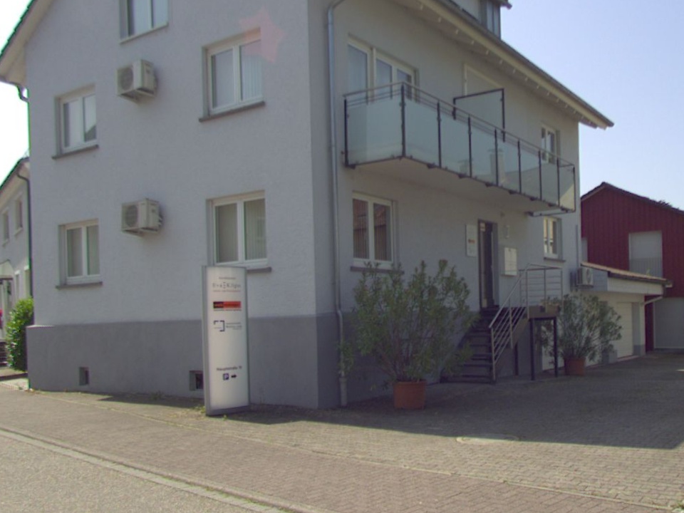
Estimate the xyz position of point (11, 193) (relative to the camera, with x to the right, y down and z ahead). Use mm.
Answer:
(-10840, -1970, 24794)

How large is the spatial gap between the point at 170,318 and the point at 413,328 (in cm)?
507

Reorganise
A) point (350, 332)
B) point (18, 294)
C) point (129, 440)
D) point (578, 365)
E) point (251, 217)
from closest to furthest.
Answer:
1. point (129, 440)
2. point (350, 332)
3. point (251, 217)
4. point (578, 365)
5. point (18, 294)

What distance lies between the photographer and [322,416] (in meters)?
11.2

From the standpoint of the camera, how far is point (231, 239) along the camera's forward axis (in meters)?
13.5

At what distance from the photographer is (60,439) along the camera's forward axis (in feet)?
33.6

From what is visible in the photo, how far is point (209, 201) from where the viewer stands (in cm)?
1320

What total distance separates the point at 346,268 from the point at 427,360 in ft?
6.75

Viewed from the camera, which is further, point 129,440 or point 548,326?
point 548,326

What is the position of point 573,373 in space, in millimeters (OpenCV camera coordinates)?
(5970, 2911, 17646)

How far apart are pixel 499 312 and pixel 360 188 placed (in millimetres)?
5985

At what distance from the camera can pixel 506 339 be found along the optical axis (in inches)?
577

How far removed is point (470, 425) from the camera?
9808 mm

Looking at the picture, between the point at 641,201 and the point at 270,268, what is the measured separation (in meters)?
22.4

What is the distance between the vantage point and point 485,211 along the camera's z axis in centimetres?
1672

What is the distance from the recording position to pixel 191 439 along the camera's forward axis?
9711mm

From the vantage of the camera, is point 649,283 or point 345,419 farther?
point 649,283

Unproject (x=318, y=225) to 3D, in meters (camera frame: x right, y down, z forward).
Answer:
(-0.36, -0.48, 11.76)

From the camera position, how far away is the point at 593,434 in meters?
8.75

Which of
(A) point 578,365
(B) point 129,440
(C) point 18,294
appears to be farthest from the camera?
(C) point 18,294

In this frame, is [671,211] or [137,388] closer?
[137,388]

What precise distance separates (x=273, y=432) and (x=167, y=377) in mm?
4308

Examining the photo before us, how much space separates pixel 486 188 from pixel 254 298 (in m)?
5.28
